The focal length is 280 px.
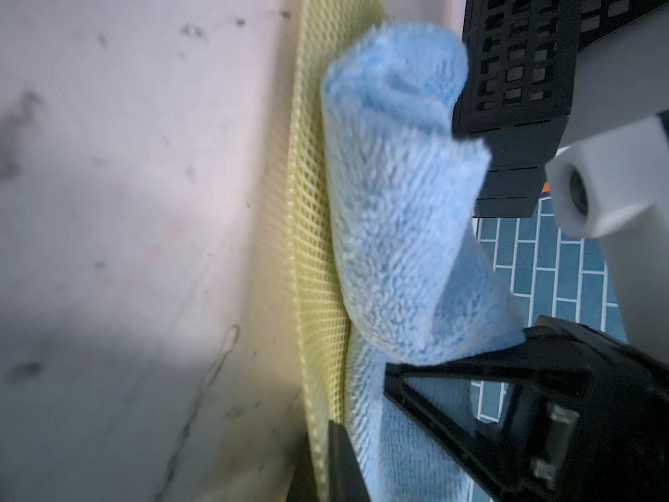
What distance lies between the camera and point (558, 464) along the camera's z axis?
8.9 centimetres

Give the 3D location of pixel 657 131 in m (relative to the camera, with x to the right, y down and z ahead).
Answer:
(0.085, -0.030, 0.080)

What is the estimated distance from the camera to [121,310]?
4.4cm

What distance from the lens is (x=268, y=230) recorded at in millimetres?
69

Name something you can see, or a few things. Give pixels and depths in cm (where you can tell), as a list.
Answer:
- cloth (402, 217): 6.4 cm
- bag (315, 261)

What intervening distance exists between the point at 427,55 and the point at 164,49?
6.1 cm

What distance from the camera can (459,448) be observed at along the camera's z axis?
0.339 feet

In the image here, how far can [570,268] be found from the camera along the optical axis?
0.646m

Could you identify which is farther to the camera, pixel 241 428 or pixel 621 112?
pixel 621 112

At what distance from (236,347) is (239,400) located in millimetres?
13

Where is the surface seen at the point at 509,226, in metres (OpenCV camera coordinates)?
(0.435, -0.055, 0.723)

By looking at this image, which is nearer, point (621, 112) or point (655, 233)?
point (655, 233)

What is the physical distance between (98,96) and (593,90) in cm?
42.3

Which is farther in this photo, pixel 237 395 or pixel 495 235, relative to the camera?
pixel 495 235

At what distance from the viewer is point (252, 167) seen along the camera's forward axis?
0.210ft

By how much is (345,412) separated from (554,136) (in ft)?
0.974

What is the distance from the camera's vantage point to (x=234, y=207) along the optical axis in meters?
0.061

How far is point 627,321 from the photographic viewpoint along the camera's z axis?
3.89 inches
